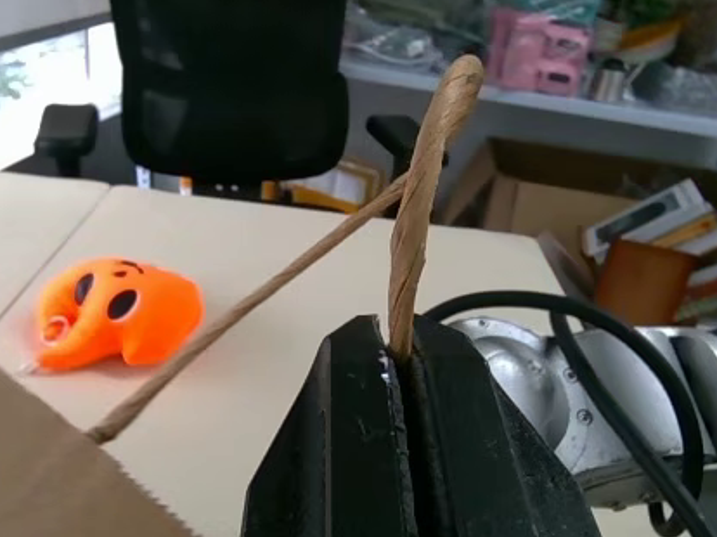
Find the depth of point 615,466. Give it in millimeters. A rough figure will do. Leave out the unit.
223
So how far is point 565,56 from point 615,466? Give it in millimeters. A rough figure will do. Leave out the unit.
1357
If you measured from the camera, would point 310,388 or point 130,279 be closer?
point 310,388
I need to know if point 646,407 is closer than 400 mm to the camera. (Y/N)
Y
